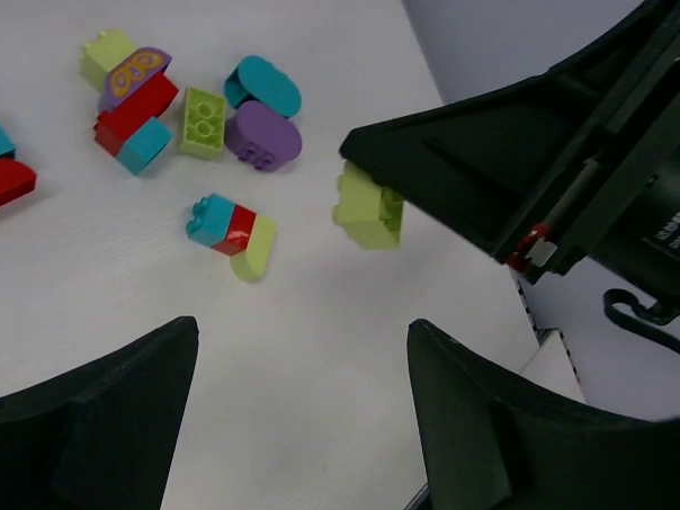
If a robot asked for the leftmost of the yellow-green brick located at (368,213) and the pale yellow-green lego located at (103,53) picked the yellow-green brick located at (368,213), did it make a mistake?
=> yes
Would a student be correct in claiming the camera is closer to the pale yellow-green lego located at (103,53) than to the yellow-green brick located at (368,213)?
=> no
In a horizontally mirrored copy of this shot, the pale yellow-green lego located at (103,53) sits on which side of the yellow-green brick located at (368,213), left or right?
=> right
